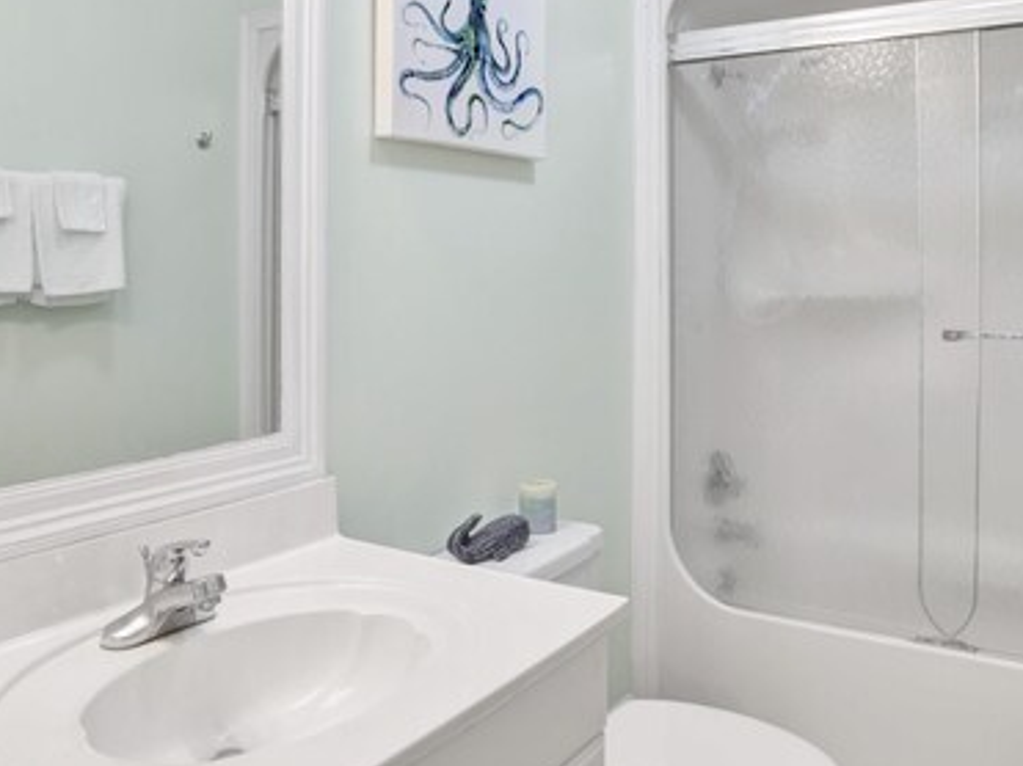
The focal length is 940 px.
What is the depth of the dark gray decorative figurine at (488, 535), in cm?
169.6
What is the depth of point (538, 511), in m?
1.896
